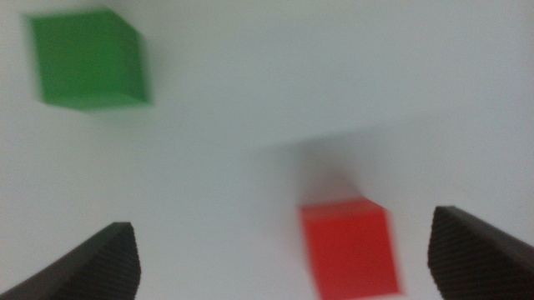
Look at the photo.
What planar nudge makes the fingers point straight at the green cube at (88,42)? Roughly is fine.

The lateral and vertical move bringing the gripper in line with the green cube at (88,42) is 0.10 m to the left and 0.05 m up.

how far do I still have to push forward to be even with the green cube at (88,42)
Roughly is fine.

Depth-wise, along the approach, the green cube at (88,42) lies in front of the fingers by 0.12 m.

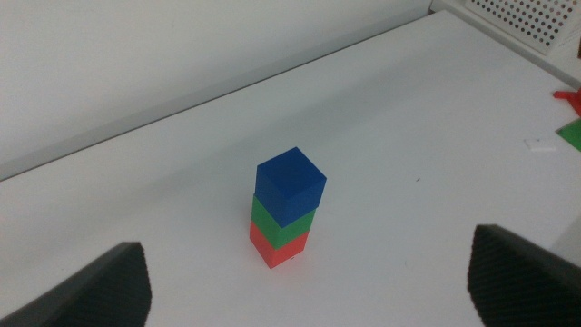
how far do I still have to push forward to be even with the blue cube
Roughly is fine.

Depth-wise, along the approach, the blue cube lies in front of the fingers by 0.25 m.

